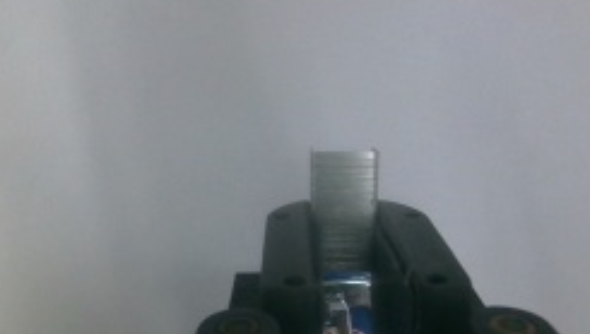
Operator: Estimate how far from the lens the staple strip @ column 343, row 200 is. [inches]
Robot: It's 4.0 inches away.
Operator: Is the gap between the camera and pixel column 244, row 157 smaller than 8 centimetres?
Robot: nope
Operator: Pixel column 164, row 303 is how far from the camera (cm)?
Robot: Approximately 18.8 centimetres.
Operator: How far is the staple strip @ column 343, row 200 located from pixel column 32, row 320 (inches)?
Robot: About 5.8 inches, straight-line.
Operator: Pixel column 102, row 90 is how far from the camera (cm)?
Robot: Looks like 19.6 centimetres.
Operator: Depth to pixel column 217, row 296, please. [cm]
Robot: Roughly 18.8 centimetres.
